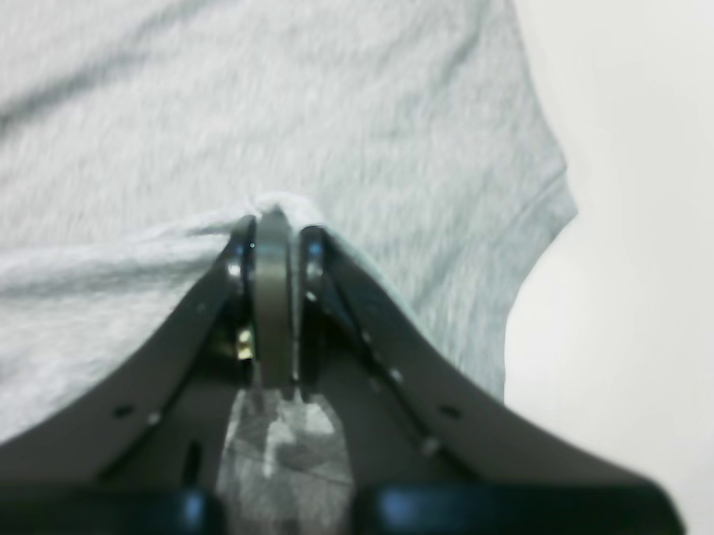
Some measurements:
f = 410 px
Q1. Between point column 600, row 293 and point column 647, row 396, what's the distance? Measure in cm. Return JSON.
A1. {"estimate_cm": 5.0}

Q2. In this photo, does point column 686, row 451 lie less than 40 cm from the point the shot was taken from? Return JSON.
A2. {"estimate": true}

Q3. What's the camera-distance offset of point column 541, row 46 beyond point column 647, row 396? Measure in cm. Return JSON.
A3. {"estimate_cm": 4.0}

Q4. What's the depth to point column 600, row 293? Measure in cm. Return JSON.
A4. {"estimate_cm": 20.9}

